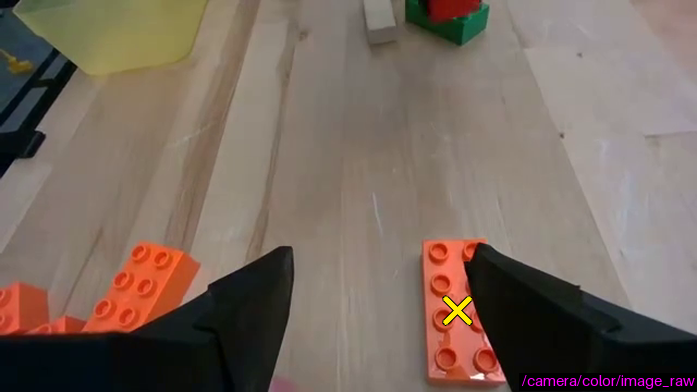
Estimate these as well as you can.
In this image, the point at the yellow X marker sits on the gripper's right.
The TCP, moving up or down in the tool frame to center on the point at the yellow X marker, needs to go 2 in down.
